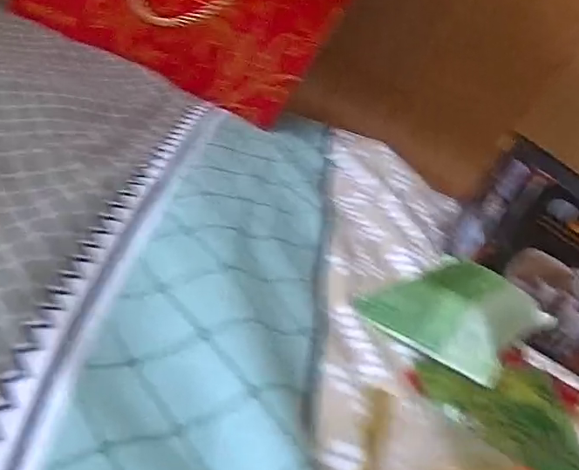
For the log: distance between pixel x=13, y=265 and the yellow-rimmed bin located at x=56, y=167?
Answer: not in view
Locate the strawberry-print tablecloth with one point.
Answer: strawberry-print tablecloth not found
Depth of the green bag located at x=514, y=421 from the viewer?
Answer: 22.7 cm
